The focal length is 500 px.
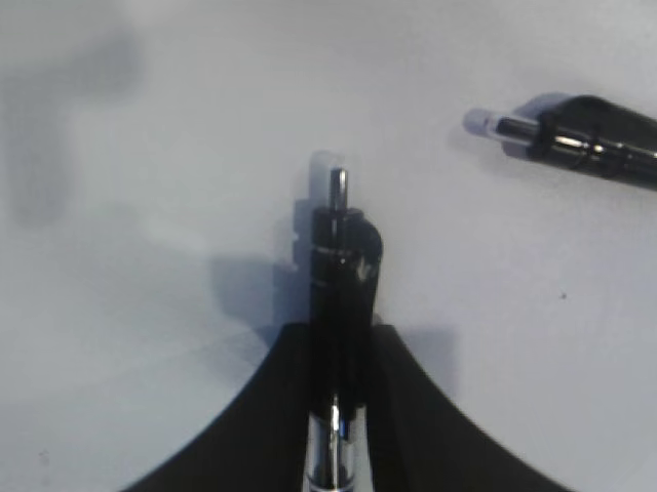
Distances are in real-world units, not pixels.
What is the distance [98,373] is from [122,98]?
0.212 ft

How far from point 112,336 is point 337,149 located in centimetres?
6.9

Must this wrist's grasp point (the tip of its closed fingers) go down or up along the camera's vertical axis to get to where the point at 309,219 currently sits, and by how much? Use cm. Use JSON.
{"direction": "up", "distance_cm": 3.4}

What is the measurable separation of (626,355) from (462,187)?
6.1 centimetres

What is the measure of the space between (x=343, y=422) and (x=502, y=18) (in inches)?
3.74

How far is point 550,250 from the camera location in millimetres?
120

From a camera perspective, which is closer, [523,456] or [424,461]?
[424,461]

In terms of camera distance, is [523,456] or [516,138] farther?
[523,456]

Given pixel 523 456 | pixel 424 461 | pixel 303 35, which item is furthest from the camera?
pixel 523 456

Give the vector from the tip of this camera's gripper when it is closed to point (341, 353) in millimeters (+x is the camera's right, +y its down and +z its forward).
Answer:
(0, -4, -9)

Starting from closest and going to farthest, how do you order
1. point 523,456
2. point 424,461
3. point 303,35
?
point 424,461, point 303,35, point 523,456

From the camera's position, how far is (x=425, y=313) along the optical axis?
12.2 cm

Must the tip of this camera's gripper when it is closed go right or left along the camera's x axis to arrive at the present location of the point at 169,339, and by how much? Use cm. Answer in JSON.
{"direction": "left", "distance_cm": 4.0}

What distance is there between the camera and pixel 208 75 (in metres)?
0.11

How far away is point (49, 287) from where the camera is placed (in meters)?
0.12

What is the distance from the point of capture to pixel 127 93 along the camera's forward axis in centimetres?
10.8

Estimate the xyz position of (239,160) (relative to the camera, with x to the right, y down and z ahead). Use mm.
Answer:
(-20, -15, 112)

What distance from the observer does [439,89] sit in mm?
111

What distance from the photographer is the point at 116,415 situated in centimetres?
12.4

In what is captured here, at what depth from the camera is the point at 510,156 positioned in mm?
114

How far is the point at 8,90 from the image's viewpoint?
0.351 feet

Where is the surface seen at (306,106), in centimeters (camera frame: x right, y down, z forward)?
(-0.5, -2.7, 11.0)

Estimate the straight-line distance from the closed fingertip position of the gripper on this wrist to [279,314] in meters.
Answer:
0.02

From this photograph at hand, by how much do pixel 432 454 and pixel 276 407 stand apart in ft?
0.09

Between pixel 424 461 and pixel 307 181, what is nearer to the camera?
pixel 424 461

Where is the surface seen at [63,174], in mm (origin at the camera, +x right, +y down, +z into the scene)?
(-58, -12, 111)
